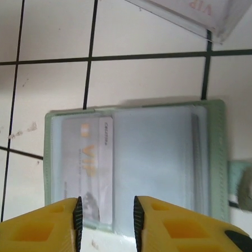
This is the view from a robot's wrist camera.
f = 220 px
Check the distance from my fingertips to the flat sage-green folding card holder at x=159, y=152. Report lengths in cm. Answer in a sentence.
Distance from the claw tips to the flat sage-green folding card holder at x=159, y=152 is estimated at 8.8 cm.
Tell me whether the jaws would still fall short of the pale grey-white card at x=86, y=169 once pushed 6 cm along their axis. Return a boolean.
True
